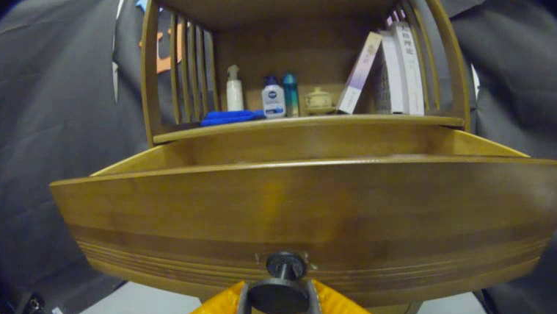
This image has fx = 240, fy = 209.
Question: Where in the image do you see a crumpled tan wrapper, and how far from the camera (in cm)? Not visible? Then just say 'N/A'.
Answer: N/A

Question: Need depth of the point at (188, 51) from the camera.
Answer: Roughly 54.9 cm.

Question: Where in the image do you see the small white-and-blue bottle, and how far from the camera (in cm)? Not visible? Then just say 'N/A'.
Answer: (274, 99), 64.6 cm

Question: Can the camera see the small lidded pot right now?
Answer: Yes.

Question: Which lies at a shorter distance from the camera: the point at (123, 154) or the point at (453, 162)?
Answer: The point at (453, 162).

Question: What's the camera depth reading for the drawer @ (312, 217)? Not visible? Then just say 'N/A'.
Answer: Roughly 13.2 cm.

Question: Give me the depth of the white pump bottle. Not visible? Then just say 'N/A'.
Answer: Roughly 65.6 cm.

